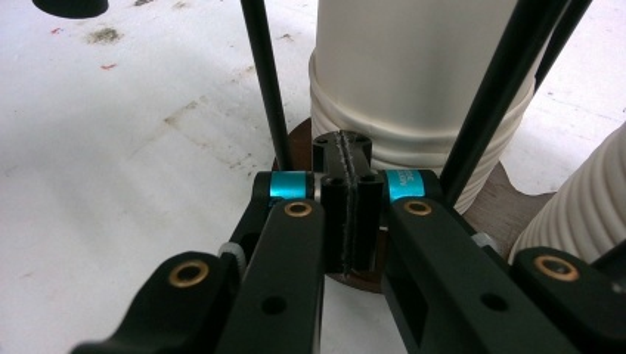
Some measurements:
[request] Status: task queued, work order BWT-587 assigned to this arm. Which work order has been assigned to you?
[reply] The work order assigned to this arm is BWT-587.
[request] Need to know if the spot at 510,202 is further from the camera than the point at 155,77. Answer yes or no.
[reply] no
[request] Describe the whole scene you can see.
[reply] A black gripper with two bright blue parts reaches in from the bottom of the view, its fingertips closed. Just beyond it stands a white, rounded container with ridges near its base, and part of another ridged white object is at the right edge. They are above a white surface with some dark smudges, and something brown is visible around the base of the container.
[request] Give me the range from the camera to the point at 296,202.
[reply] ~2.9 inches
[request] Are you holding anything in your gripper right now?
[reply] No, the gripper's fingertips are closed together with nothing visible between them.
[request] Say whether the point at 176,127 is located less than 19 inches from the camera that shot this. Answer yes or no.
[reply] yes
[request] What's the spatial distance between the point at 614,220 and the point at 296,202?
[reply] ~2.7 inches
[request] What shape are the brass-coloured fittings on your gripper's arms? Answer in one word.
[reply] Round
